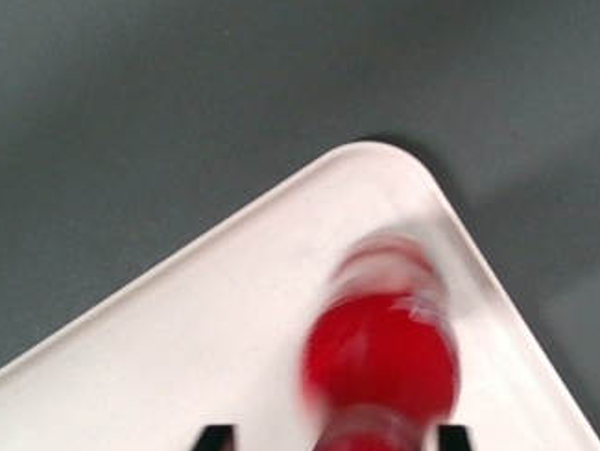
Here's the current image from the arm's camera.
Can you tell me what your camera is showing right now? I see a blurry red, bottle-like object on a white tray with a rounded corner, which sits on a dark grey surface.
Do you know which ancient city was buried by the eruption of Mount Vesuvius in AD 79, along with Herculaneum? Pompeii
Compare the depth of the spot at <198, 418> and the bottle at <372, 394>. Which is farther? The spot at <198, 418>, by depth.
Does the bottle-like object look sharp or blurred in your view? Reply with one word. Blurred
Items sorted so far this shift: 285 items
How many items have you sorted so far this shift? I have sorted 285 items so far this shift.
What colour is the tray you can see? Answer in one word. White
